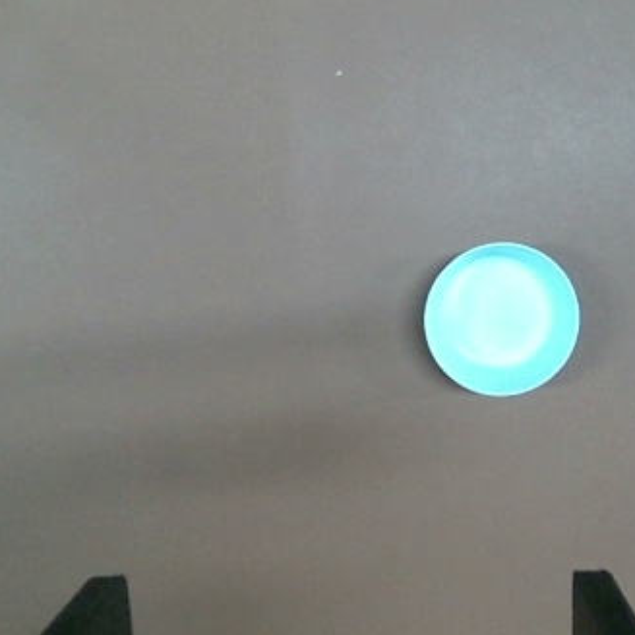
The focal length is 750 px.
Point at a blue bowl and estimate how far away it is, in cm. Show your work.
Location: (502, 318)
Edge pixels: (424, 319), (579, 319)
Apparent size = 579 - 424 = 155 px
Actual size: about 12.2 cm
Distance from the camera = focal length * actual size / apparent size = 750 * 12.2 / 155 = 59.0 cm
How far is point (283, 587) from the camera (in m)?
0.66
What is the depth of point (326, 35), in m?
0.59
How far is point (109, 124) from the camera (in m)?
0.61
